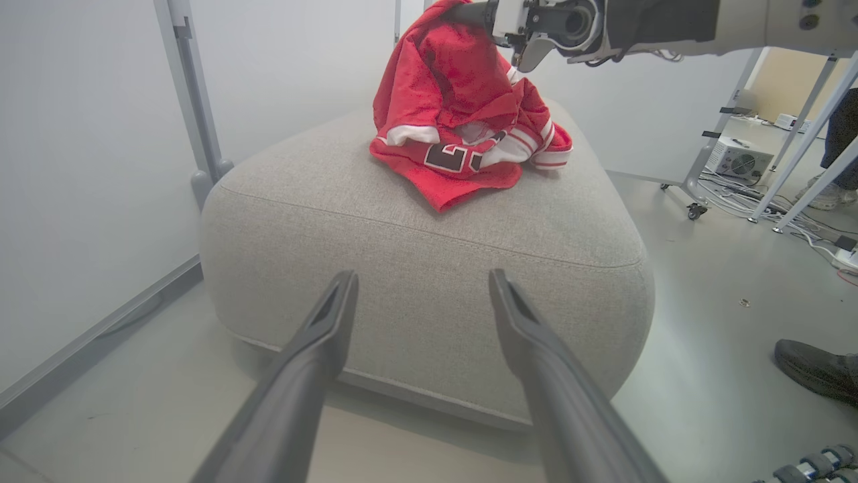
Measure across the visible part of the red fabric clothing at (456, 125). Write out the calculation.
Actual size ≈ 19.5 cm
Opposite edges: (396, 45), (503, 188)
Apparent size = sqrt((503 - 396)^2 + (188 - 45)^2) = 179 px
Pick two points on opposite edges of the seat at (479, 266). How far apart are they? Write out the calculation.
Actual size ≈ 51.1 cm
Opposite edges: (205, 279), (648, 258)
Apparent size = sqrt((648 - 205)^2 + (279 - 258)^2) = 443 px
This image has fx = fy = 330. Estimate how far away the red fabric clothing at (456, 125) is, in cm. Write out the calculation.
Distance from the camera = focal length * actual size / apparent size = 330 * 19.5 / 179 = 35.9 cm
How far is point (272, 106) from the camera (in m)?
0.798
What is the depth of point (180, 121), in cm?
57.4
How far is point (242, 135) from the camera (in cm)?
73.3
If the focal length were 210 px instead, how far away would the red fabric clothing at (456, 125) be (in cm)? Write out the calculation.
Distance from the camera = focal length * actual size / apparent size = 210 * 19.5 / 179 = 22.9 cm
